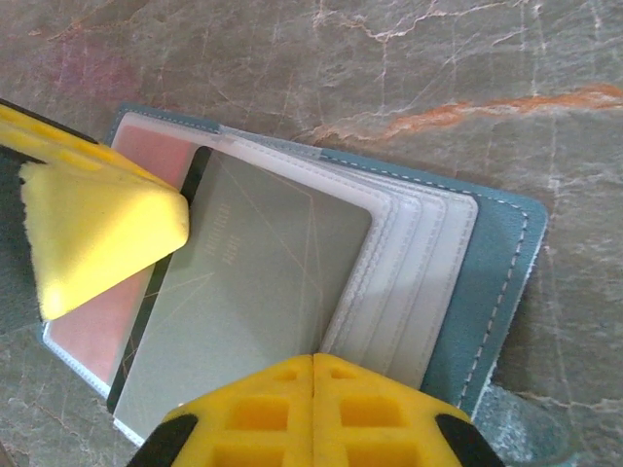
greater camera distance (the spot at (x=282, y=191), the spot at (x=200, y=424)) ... spot at (x=282, y=191)
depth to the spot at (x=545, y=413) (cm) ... 7.8
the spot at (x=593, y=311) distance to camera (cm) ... 7.8
